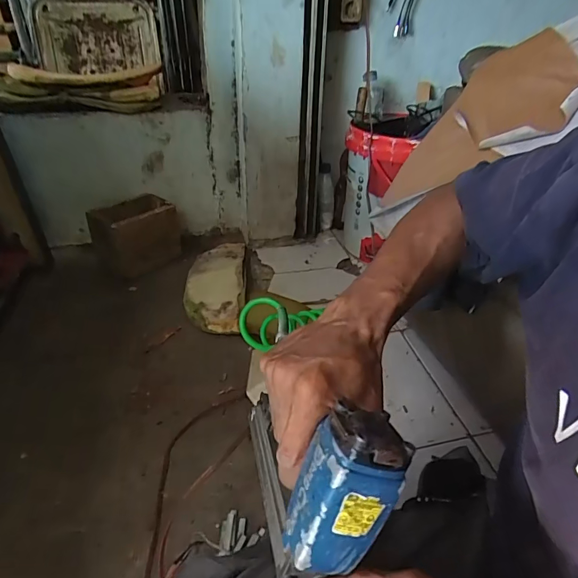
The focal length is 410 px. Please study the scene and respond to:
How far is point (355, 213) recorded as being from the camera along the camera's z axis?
1219mm

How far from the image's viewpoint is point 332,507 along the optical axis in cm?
22.7

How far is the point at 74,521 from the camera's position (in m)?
0.62

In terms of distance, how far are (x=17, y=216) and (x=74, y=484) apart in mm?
674

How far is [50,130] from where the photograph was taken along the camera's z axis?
39.88 inches

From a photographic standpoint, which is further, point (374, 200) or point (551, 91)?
point (374, 200)

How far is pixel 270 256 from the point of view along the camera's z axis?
4.052 ft

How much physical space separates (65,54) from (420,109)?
3.270 feet

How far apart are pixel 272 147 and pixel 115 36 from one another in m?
0.51

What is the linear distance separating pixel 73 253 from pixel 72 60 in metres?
0.53

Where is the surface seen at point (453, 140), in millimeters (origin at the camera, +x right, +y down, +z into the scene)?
(291, -262, 729)

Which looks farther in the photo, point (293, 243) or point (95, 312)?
point (293, 243)

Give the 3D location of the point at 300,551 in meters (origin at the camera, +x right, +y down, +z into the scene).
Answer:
(0.007, 0.152, 0.240)

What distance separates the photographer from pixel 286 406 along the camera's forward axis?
0.968ft

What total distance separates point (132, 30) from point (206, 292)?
72.7 cm

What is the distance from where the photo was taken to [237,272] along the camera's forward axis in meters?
1.07

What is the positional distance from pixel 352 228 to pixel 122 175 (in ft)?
2.24

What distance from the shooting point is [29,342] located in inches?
36.86

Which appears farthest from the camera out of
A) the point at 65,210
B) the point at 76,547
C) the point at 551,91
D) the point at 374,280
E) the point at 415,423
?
the point at 65,210

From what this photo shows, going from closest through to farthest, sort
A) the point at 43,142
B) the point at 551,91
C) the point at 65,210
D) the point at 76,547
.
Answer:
the point at 76,547 → the point at 551,91 → the point at 43,142 → the point at 65,210

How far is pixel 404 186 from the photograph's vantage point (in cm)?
77.9

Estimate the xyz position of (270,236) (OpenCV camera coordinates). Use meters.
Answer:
(-0.057, -0.164, 1.292)

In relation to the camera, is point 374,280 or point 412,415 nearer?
point 374,280
